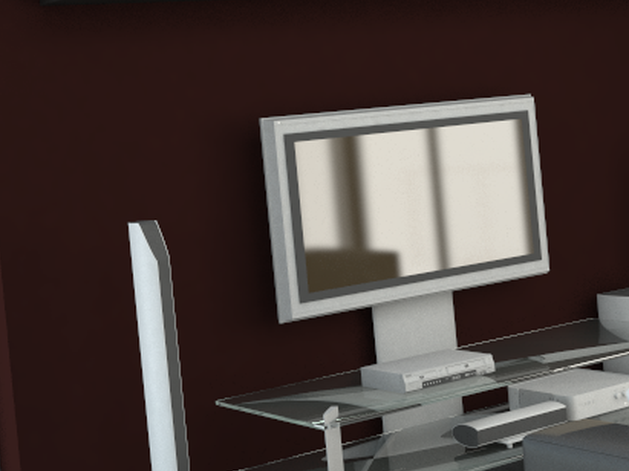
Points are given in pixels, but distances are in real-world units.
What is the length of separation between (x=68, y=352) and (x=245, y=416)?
2.69 ft

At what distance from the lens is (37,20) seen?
193 inches

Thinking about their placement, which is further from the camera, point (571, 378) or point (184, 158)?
point (571, 378)

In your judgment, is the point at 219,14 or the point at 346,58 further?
the point at 346,58

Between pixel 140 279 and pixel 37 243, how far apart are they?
429 mm

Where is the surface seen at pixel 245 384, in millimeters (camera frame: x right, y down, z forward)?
(-274, 590, 5434)

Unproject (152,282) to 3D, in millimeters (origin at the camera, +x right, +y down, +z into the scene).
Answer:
(-569, 162, 4764)

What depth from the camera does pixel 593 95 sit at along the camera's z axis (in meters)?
6.51

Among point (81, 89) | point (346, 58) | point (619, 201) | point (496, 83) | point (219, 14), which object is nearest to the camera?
point (81, 89)

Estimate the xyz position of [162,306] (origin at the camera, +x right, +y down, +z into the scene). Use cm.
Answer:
(-53, 25, 477)

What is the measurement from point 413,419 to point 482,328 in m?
0.58

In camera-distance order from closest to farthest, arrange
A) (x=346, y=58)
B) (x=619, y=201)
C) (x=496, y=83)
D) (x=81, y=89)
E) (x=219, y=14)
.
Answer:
(x=81, y=89), (x=219, y=14), (x=346, y=58), (x=496, y=83), (x=619, y=201)

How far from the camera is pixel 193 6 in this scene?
527 centimetres

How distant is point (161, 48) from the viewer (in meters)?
5.19

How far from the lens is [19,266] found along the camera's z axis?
4884 millimetres

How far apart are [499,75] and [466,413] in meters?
1.53

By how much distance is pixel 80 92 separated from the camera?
5.01 metres

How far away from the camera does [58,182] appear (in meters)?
4.97

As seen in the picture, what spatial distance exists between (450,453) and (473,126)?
142 cm

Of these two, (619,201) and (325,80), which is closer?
(325,80)

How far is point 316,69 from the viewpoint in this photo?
5603 mm

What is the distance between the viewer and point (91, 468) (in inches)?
199

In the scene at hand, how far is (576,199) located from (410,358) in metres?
1.53
